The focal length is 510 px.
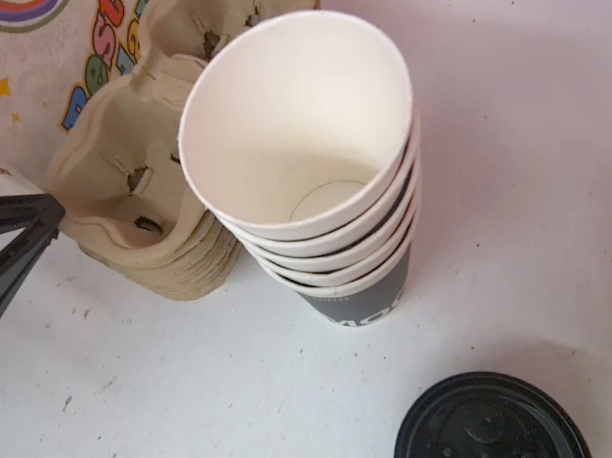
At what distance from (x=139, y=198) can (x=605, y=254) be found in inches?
11.96

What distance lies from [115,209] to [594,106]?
1.093 feet

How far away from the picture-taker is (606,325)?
0.306m

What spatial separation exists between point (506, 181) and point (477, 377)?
0.143 metres

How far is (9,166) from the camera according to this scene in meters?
0.317

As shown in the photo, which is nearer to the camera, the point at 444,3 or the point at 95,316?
the point at 95,316

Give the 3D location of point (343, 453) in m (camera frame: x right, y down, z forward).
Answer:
(0.023, 0.130, 0.307)

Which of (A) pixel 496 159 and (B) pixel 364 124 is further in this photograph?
(A) pixel 496 159

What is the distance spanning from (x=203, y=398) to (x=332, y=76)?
0.733 feet

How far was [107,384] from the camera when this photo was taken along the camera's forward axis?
36.1cm

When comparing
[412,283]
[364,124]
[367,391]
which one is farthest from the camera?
[412,283]

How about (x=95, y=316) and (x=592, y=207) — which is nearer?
(x=592, y=207)

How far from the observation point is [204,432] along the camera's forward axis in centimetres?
33.1

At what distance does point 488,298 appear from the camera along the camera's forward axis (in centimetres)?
32.7

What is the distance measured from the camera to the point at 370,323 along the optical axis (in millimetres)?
335

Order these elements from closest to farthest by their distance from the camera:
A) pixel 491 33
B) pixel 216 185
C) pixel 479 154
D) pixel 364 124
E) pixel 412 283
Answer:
1. pixel 216 185
2. pixel 364 124
3. pixel 412 283
4. pixel 479 154
5. pixel 491 33

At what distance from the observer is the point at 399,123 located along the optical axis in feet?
0.693

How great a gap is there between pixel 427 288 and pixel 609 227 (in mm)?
117

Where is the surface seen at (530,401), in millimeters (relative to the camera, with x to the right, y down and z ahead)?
(112, 82, 255)

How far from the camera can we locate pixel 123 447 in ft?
1.113

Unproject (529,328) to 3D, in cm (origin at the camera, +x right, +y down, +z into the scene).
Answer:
(13.6, 5.8, 31.4)

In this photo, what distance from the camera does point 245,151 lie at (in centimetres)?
23.8

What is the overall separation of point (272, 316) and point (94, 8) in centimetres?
23.3
